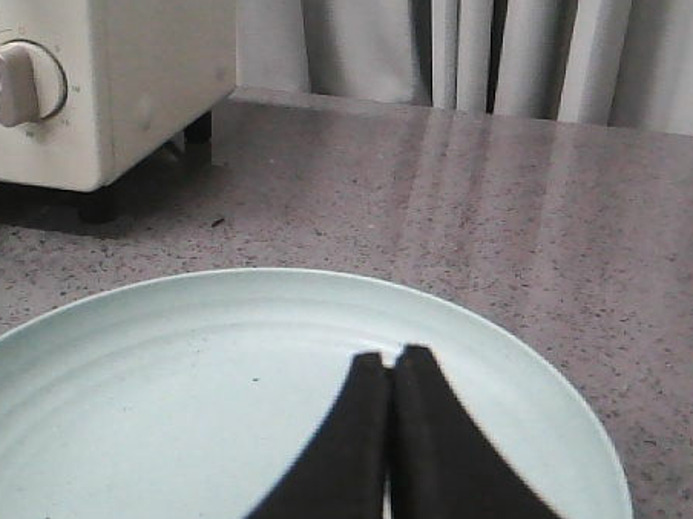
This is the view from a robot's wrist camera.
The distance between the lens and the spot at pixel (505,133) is 59 cm.
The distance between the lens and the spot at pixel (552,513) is 7 cm.
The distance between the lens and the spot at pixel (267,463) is 25 cm.
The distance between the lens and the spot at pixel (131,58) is 37 cm.
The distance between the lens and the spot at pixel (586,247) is 41 cm.
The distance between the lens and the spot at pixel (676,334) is 33 cm.
